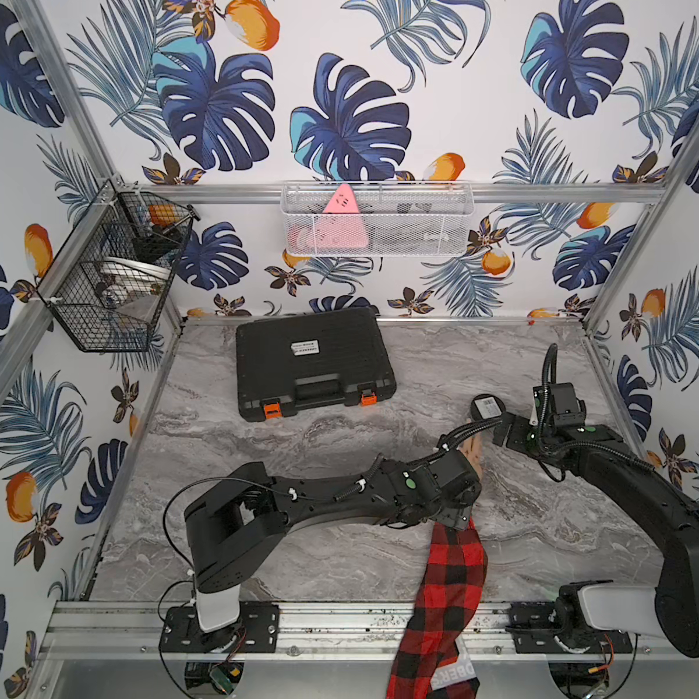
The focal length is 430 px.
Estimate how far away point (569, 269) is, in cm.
115.0
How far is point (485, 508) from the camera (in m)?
0.90
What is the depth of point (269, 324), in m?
1.14
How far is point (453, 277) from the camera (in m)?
1.17
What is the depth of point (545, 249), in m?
1.09
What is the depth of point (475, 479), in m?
0.65
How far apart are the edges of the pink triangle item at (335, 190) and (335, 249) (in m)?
0.12
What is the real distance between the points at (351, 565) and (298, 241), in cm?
66.4
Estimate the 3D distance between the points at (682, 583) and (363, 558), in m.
0.54
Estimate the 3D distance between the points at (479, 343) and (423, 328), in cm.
15.9
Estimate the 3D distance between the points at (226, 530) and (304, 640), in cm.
40.0
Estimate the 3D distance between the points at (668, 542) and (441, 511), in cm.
34.0
